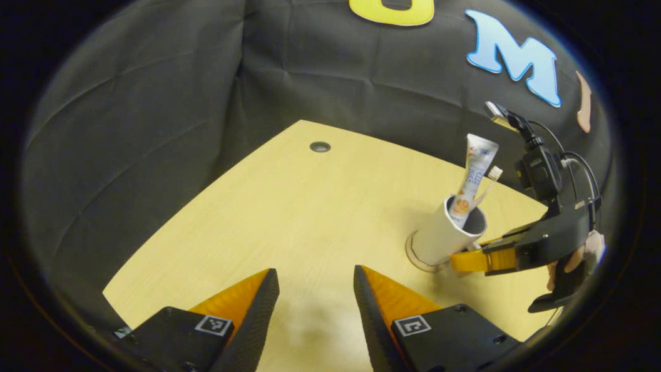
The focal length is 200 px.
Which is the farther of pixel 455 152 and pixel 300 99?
pixel 300 99

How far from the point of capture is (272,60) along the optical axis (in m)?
0.674

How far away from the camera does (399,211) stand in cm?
39.4

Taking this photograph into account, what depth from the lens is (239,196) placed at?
37.2 cm

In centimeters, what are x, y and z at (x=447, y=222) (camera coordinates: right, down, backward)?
(16.6, 5.8, -24.0)

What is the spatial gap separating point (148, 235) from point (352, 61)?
1.168 metres

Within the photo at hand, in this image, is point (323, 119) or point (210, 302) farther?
point (323, 119)

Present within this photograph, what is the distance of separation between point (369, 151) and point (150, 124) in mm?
765

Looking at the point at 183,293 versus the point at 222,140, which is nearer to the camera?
the point at 183,293

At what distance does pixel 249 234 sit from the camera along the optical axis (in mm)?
307

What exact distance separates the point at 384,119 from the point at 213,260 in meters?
0.711

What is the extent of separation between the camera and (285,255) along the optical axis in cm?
28.9

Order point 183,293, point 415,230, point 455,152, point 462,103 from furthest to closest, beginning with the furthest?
point 455,152
point 462,103
point 415,230
point 183,293

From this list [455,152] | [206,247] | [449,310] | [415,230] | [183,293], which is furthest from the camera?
[455,152]

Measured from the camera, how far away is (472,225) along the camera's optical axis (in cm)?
26.2

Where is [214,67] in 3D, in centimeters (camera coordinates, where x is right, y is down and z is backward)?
(-47.0, -56.3, -58.2)

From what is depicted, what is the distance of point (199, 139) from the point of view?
2.319ft

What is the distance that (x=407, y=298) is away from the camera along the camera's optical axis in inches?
3.69

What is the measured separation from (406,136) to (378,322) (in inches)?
28.51

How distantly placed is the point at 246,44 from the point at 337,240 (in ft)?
3.272

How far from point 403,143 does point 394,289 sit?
2.279 ft

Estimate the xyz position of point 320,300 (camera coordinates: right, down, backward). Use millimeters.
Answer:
(-11, 182, -234)

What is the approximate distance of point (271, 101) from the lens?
2.694ft
